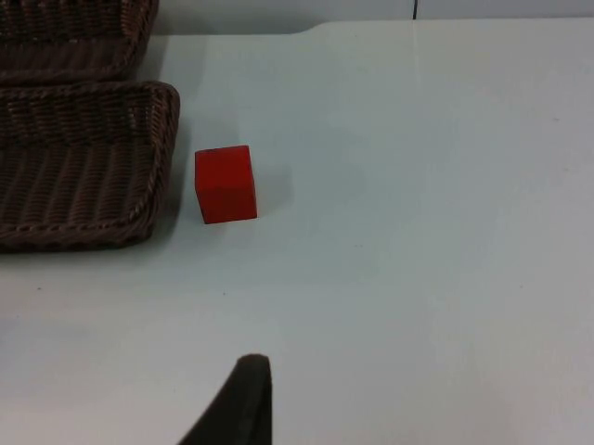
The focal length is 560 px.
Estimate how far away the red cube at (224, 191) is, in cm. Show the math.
Real span ≈ 6.5 cm
Edges: (220, 149), (228, 221)
Apparent span = √((228 − 220)² + (221 − 149)²) = 72 px
Depth = focal length × real span ÷ apparent span = 560 × 6.5 ÷ 72 = 50.6 cm
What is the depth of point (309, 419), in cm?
39.7
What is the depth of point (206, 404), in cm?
40.9
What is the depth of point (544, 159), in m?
0.55
